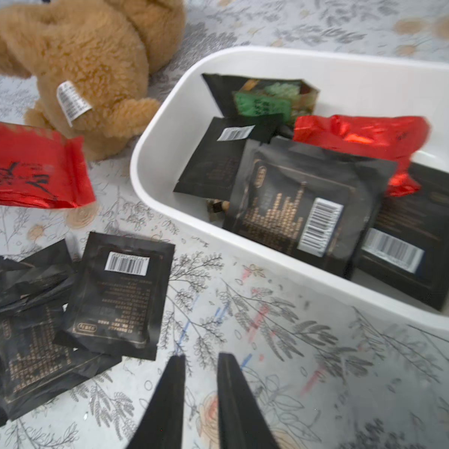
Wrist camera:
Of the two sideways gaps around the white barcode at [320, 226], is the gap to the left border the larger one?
yes
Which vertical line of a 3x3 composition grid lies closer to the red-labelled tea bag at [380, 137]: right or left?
right
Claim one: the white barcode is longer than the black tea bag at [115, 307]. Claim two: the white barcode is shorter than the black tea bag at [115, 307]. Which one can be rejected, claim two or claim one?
claim one
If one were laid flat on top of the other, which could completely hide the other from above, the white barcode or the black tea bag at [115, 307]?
the black tea bag
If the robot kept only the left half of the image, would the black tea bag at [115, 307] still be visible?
yes
